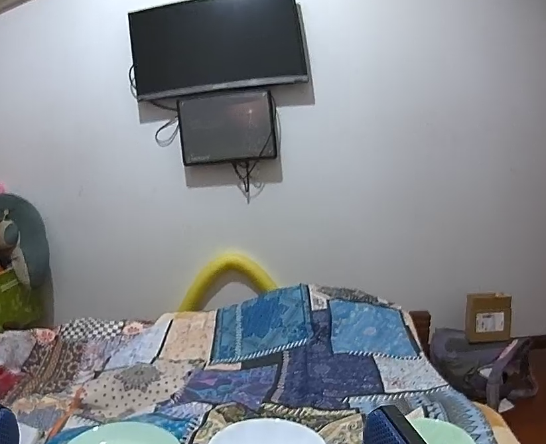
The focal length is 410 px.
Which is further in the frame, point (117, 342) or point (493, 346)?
point (493, 346)

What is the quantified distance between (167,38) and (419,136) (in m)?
1.15

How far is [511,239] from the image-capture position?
1.76m

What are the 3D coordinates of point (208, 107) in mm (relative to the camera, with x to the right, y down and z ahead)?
(-249, -482, 1650)

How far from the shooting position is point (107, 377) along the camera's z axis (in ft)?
2.54

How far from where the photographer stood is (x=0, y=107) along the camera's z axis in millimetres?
1738

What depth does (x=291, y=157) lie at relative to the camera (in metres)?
1.74

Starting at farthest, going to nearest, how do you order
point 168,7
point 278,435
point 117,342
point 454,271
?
point 454,271, point 168,7, point 117,342, point 278,435

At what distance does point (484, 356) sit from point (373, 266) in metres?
0.63

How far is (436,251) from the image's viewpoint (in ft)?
5.83

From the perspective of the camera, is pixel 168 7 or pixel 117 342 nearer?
pixel 117 342

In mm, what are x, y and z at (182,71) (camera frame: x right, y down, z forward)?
(-354, -650, 1637)

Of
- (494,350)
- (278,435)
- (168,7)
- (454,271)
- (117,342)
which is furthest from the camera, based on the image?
(454,271)

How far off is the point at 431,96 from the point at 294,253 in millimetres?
955

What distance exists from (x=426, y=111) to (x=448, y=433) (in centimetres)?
153.0

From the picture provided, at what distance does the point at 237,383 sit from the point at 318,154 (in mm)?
1159

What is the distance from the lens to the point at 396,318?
96.3cm

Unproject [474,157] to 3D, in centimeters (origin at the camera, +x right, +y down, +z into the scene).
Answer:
(92.8, -32.4, 171.3)

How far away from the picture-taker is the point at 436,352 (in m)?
1.59

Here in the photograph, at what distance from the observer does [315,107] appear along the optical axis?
1.71 metres

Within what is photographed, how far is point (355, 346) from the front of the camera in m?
0.84

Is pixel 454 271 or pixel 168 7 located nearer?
pixel 168 7

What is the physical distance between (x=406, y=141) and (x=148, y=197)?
3.829 feet
